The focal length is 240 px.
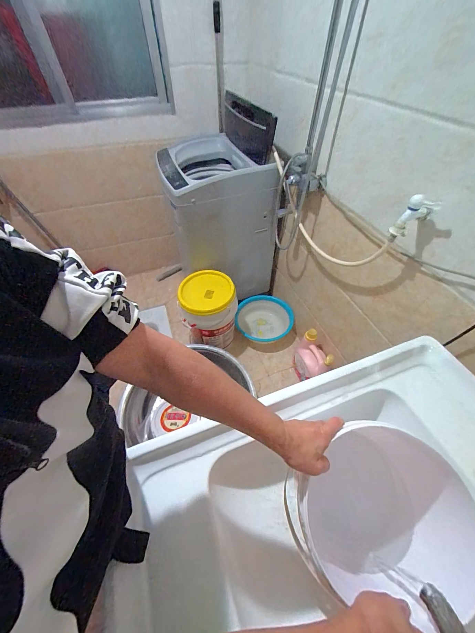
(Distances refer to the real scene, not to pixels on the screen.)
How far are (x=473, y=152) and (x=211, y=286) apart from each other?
37.34 inches

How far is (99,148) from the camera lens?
119.6cm

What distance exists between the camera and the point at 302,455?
34.2 centimetres

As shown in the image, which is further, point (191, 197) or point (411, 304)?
point (191, 197)

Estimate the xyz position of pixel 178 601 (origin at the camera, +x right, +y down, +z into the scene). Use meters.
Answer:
(-0.086, 0.415, 0.352)

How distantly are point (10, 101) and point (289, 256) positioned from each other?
4.848 feet

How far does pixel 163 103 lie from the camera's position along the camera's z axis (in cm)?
114.8

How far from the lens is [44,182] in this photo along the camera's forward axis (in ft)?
4.415

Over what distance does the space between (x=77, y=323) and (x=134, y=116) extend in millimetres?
1376

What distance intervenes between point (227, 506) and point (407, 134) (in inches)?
38.82

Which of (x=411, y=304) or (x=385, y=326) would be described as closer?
(x=411, y=304)

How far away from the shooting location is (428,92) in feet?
1.939

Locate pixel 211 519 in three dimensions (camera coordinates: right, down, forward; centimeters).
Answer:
(-4.6, 35.9, 42.7)

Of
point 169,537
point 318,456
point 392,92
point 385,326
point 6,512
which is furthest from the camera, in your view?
point 385,326

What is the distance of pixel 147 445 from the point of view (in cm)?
45.7

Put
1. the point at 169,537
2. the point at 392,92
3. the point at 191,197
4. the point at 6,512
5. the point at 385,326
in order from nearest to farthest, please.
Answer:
the point at 6,512 < the point at 169,537 < the point at 392,92 < the point at 385,326 < the point at 191,197

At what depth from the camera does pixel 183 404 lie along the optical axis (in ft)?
1.073

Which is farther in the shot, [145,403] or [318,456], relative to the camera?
[145,403]

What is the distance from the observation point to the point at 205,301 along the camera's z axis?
1159 millimetres

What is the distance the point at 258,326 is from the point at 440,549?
1224 millimetres

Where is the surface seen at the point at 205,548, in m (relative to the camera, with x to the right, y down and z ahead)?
(-0.053, 0.386, 0.401)

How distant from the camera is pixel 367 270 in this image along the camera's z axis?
833 mm

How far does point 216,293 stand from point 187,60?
0.975 m
